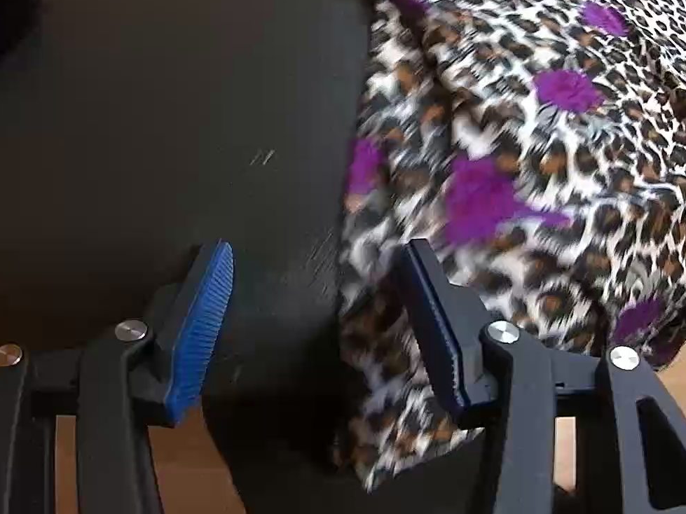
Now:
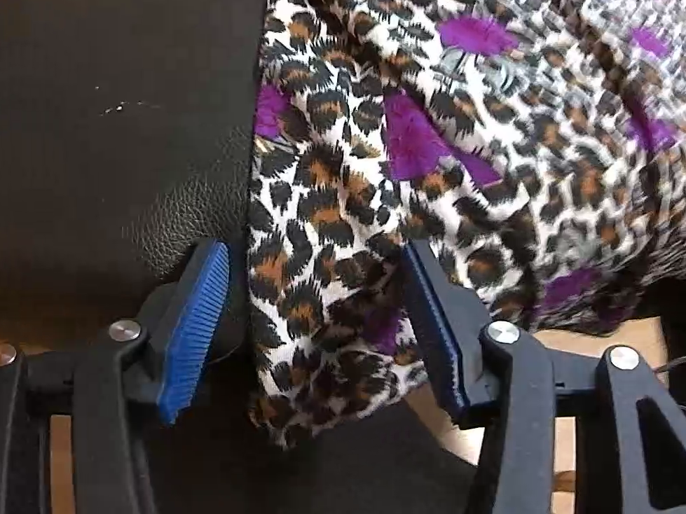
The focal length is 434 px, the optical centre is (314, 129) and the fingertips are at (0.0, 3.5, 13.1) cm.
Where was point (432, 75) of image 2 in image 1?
[530, 131]
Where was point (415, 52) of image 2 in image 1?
[513, 108]
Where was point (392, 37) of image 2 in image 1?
[491, 92]
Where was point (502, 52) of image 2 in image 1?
[589, 109]
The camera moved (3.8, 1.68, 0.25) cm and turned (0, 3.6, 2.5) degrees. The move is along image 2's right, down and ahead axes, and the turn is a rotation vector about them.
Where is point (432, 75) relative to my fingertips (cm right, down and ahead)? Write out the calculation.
Match in image 1: (530, 131)
Lens distortion: too large to triangulate
Depth ≈ 15.0 cm
Right of the camera ≈ 4.2 cm
Down from the camera ≈ -2.0 cm
Offset = (right, down, depth) - fingertips = (4.2, -2.0, 15.0) - (0.0, 3.5, 13.1) = (4.2, -5.5, 1.9) cm
Between the fingers? no
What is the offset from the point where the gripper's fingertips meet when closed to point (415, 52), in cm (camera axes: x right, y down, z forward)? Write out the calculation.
Match in image 1: (513, 108)
Lens distortion: too large to triangulate
Depth ≈ 15.6 cm
Right of the camera ≈ 3.8 cm
Down from the camera ≈ -2.9 cm
Offset = (right, down, depth) - fingertips = (3.8, -2.9, 15.6) - (0.0, 3.5, 13.1) = (3.8, -6.4, 2.5) cm
Between the fingers? no
